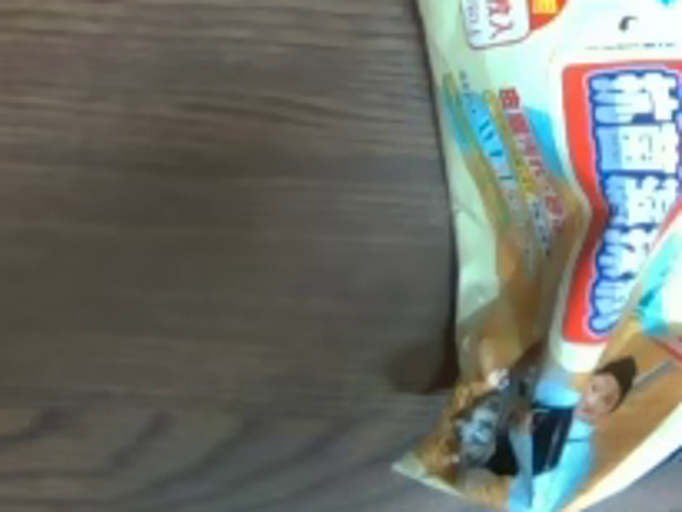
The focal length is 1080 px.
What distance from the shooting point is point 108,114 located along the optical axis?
36.8 cm

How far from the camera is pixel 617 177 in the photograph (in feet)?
1.011

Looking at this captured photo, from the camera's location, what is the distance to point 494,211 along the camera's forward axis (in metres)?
0.348

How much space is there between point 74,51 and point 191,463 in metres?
0.145

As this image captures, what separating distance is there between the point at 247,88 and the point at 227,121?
0.013m

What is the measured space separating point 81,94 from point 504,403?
0.564 feet

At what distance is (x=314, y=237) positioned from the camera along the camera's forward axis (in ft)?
1.212

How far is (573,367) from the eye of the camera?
12.50 inches

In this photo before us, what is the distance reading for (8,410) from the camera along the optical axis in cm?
38.8

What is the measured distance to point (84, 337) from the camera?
1.252 ft

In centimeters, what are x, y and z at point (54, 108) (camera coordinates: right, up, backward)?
(-9.5, 5.0, -37.0)

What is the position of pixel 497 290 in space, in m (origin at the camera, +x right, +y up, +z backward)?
(0.052, -0.011, -0.355)

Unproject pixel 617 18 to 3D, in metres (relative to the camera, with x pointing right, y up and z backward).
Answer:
(0.082, 0.070, -0.310)

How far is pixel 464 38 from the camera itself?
0.326m

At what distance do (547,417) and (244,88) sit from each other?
0.478ft

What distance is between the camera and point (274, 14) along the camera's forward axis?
358mm

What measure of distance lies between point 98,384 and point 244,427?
0.052 m

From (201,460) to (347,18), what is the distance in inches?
6.23
